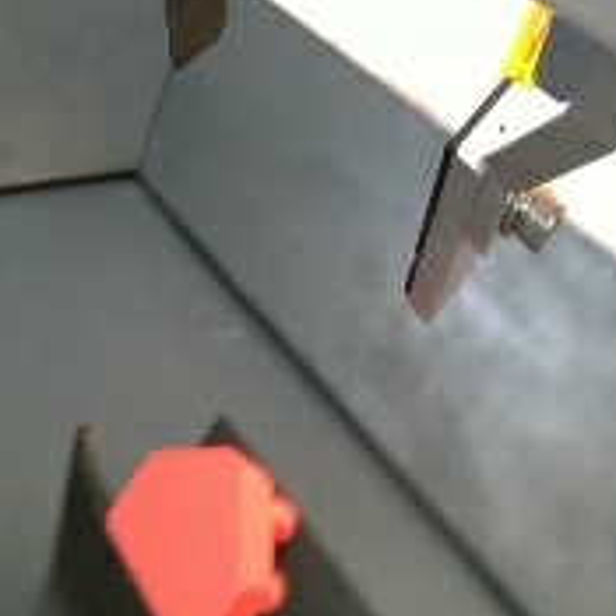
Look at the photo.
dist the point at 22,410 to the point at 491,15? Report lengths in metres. 0.47 metres
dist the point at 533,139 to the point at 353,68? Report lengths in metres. 0.45 metres
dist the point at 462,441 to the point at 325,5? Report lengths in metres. 0.39 metres
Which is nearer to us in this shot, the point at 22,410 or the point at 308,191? The point at 22,410
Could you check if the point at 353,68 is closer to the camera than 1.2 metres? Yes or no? Yes
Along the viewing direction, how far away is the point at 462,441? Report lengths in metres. 0.40 metres
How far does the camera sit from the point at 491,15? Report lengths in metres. 0.52 metres
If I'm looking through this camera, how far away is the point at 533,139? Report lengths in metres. 0.10 metres
